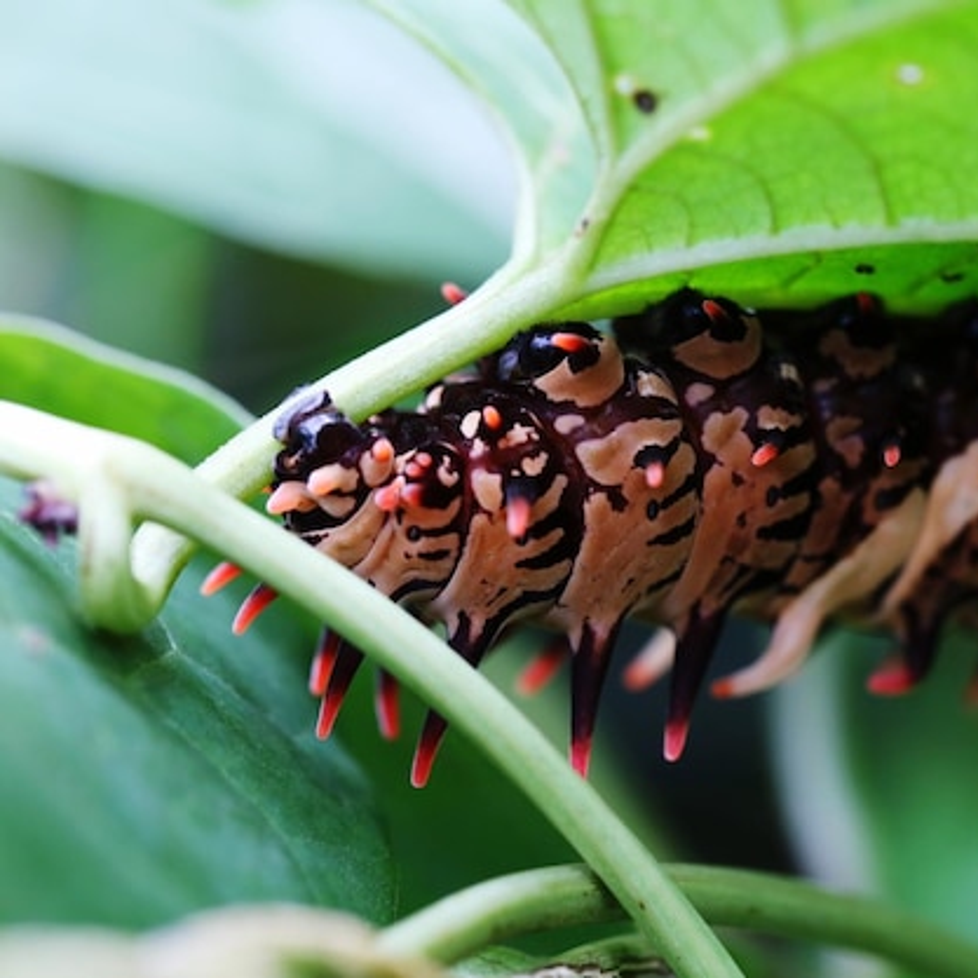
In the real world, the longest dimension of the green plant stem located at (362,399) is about 27 mm.
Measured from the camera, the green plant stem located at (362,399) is 114 mm away.
